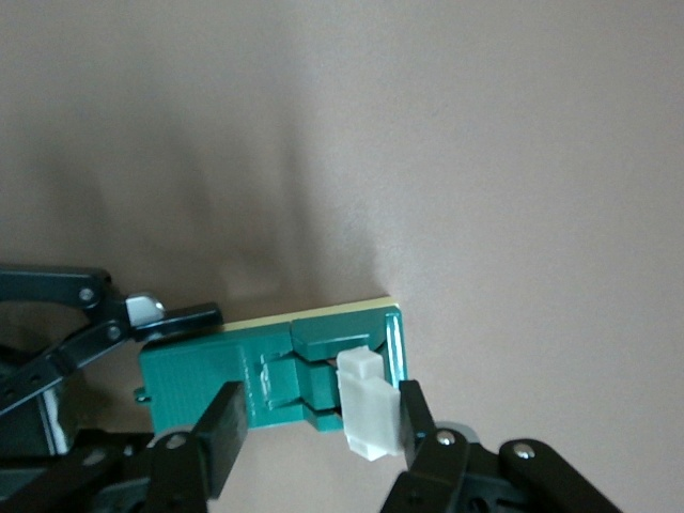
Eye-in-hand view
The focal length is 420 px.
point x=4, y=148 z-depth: 19.0cm
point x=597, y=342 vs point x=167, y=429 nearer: point x=167, y=429
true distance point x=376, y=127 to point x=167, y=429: 17.2cm
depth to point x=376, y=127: 20.7cm
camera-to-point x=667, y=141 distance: 22.4cm
